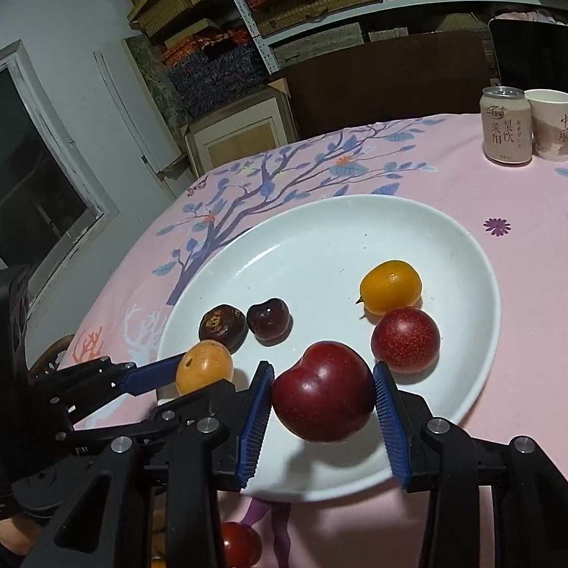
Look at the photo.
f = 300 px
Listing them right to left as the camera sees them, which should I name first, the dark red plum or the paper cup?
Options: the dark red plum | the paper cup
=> the paper cup
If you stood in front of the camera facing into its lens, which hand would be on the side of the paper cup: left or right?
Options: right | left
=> left
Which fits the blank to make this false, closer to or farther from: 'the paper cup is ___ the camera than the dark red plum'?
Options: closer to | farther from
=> closer to
